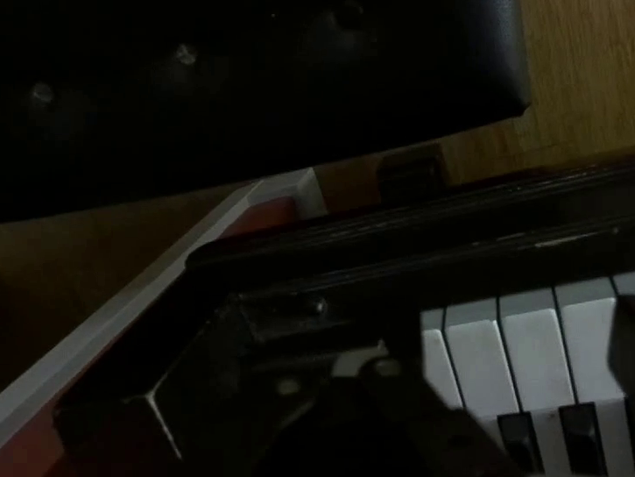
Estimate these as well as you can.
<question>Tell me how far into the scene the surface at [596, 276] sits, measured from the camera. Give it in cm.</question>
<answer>Around 25.0 centimeters.</answer>
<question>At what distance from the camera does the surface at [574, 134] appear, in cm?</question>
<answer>Around 92.3 centimeters.</answer>
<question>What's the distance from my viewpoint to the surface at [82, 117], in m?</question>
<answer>Around 0.567 meters.</answer>
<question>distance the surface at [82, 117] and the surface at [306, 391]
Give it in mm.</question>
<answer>Around 506 millimeters.</answer>
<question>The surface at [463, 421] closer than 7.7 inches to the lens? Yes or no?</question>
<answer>Yes.</answer>
